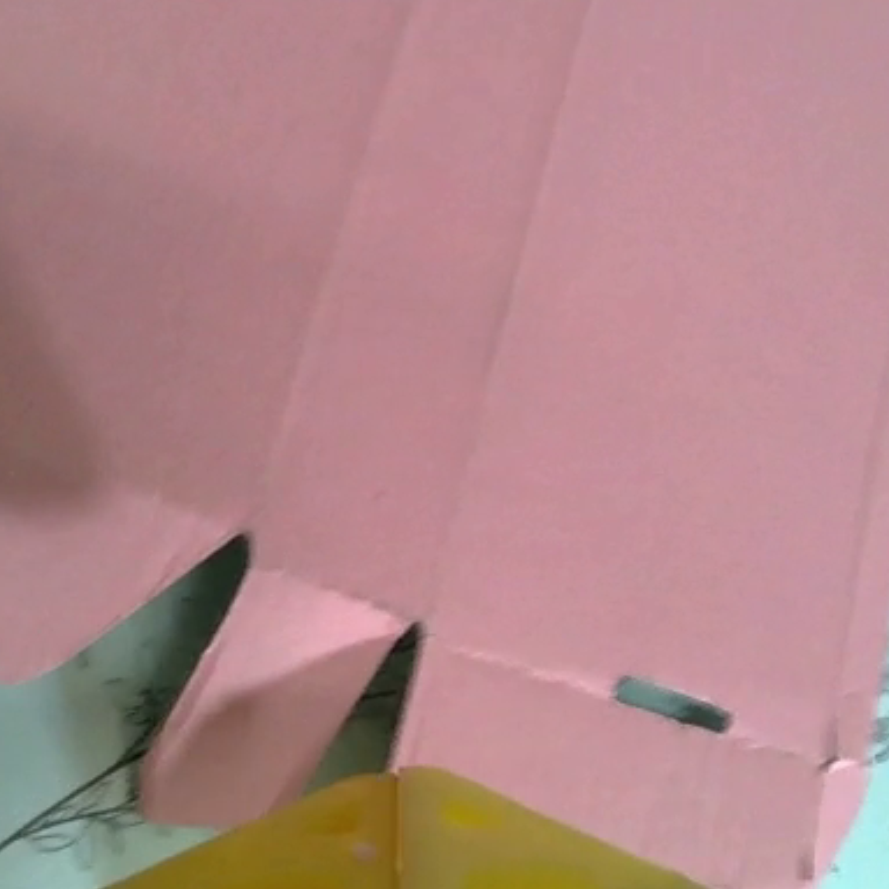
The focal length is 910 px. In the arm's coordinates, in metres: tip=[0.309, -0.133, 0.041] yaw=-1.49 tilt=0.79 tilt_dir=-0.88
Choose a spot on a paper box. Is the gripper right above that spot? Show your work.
Paper box: at (562, 277)
Spot straight below the gripper: (287, 765)
Gap right in the picture: about 0.044 m
Gap up in the picture: about 0.064 m
Picture right, in the arm's axes = (cos(yaw), sin(yaw)) = (cos(-1.49), sin(-1.49)) = (0.081, -0.997)
Picture up, in the arm's axes = (-sin(yaw), cos(yaw)) = (0.997, 0.081)
Move = gap right * picture right + gap up * picture up = 0.044 * (0.081, -0.997) + 0.064 * (0.997, 0.081) = (0.067, -0.039) m
Target = tip + move = (0.309, -0.133) + (0.067, -0.039) = (0.376, -0.172) m
Distance to move = sqrt(0.067^2 + (-0.039)^2) = 0.078 m
Lined up (within 0.02 m)? 0.078 >= 0.02, so no
